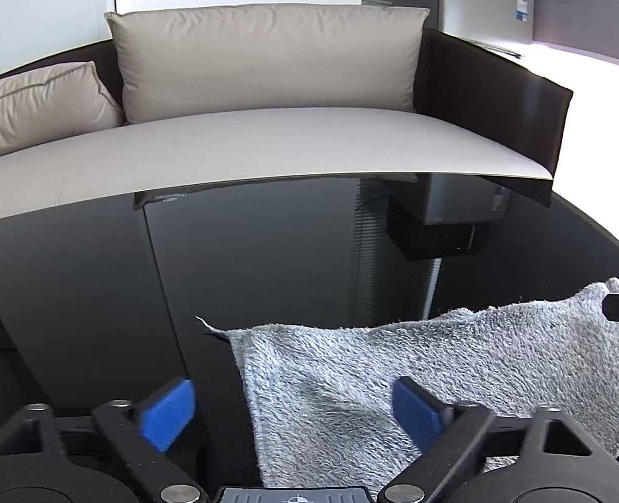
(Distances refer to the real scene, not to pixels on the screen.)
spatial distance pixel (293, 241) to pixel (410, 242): 10.0 cm.
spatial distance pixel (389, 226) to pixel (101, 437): 30.3 cm.
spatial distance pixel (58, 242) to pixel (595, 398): 46.8 cm.
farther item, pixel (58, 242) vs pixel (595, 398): Pixel (58, 242).
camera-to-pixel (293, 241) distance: 31.8 cm.
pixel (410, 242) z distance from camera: 32.0 cm.
